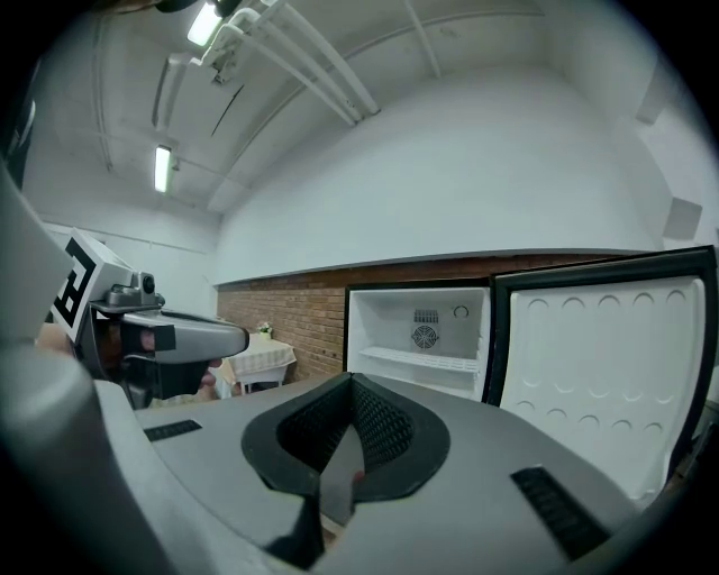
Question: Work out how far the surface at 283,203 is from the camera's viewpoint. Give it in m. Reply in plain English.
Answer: Approximately 1.60 m.

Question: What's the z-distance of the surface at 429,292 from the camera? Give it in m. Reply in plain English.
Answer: I'd estimate 0.41 m.

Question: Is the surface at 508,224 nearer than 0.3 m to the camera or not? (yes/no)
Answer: no

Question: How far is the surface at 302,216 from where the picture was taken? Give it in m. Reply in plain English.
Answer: It's about 1.38 m away.

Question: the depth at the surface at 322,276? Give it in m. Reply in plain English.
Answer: Maybe 1.37 m.

